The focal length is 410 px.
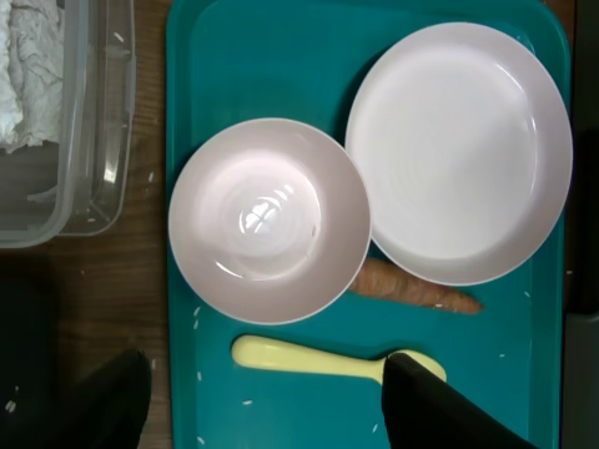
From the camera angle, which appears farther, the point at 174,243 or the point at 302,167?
the point at 302,167

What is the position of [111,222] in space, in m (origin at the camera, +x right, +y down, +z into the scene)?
(-0.120, -0.001, 0.250)

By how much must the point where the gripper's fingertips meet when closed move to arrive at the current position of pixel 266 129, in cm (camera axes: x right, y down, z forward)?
(-1.2, -9.1, 14.8)

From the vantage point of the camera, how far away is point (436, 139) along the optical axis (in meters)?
0.311

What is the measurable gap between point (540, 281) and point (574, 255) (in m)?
0.042

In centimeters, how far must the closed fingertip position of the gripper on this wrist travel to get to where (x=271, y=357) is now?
19.0

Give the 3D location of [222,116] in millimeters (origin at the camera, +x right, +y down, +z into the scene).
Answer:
(-52, -73, 270)

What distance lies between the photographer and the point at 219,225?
0.878 ft

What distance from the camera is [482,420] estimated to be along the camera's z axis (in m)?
0.065

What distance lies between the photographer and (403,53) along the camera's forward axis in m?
0.289

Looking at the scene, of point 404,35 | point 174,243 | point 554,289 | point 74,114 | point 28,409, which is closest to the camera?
point 74,114

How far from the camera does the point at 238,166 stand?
26.7cm

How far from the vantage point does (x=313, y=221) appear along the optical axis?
0.933ft

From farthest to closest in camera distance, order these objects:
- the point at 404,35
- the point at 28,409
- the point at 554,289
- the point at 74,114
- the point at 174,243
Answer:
the point at 554,289, the point at 404,35, the point at 28,409, the point at 174,243, the point at 74,114

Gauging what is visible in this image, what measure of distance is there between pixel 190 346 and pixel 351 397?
0.126 meters

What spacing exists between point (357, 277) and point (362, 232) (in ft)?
0.112

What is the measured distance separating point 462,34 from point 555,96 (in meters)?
0.089

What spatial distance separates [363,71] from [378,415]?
25.6 cm

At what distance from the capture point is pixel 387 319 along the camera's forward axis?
0.309 meters

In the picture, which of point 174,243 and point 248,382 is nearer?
point 174,243

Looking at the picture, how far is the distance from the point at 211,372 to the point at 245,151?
15.2 cm

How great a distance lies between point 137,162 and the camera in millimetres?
258

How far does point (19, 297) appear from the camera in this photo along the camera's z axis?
9.38 inches

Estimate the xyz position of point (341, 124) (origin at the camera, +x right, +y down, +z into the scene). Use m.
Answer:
(0.029, -0.072, 0.292)

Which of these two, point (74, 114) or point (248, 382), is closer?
point (74, 114)

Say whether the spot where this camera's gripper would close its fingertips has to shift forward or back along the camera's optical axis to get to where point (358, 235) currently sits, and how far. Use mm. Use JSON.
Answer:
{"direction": "forward", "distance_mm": 161}

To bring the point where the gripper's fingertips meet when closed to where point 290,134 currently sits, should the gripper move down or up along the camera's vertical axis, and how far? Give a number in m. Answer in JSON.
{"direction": "up", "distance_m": 0.089}
